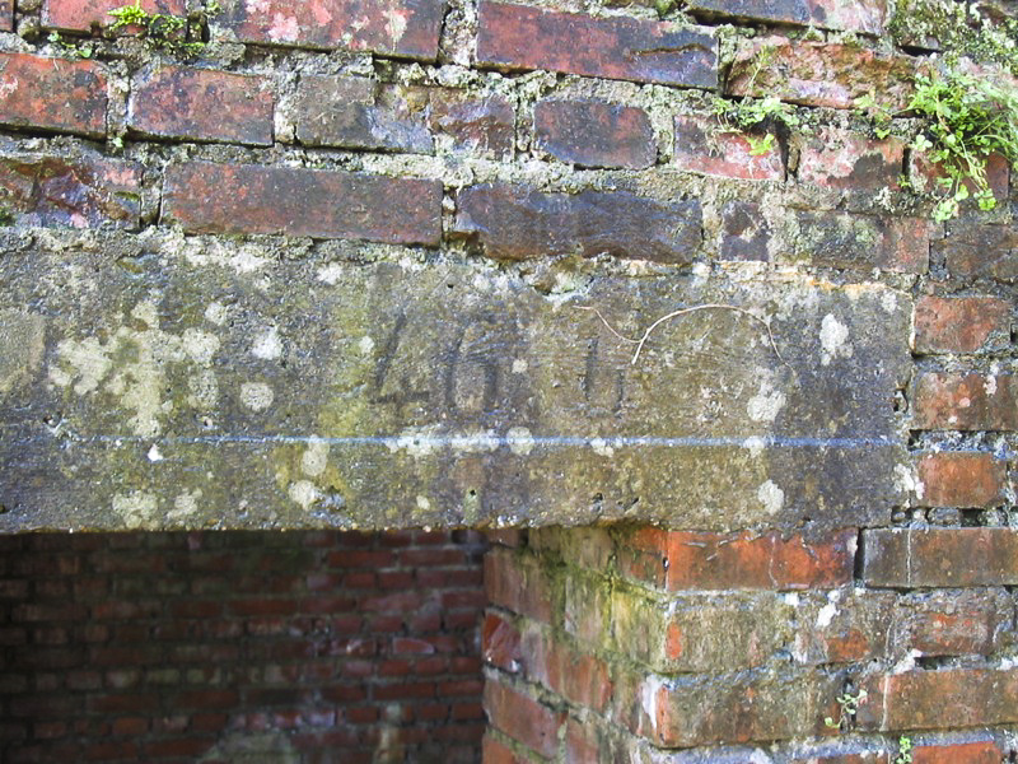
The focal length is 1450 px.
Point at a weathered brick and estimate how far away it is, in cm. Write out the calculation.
Pixel: (300, 203)
Endpoints: (163, 192), (438, 213)
Span in the image = sqrt((438 - 163)**2 + (213 - 192)**2) = 276 px
True span ~ 21.4 cm
Depth = focal length * true span / span in the image = 1450 * 21.4 / 276 = 112.4 cm
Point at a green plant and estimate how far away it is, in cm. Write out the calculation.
Pixel: (756, 111)
Endpoints: (756, 155), (761, 49)
Span in the image = sqrt((761 - 756)**2 + (155 - 49)**2) = 106 px
True span ~ 9.0 cm
Depth = focal length * true span / span in the image = 1450 * 9.0 / 106 = 123.1 cm
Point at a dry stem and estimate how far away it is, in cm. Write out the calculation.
Pixel: (681, 313)
Endpoints: (577, 306), (770, 326)
Span in the image = sqrt((770 - 577)**2 + (326 - 306)**2) = 194 px
True span ~ 15.8 cm
Depth = focal length * true span / span in the image = 1450 * 15.8 / 194 = 118.1 cm
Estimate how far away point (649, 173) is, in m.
1.198
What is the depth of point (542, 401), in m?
1.167
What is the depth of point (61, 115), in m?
1.097
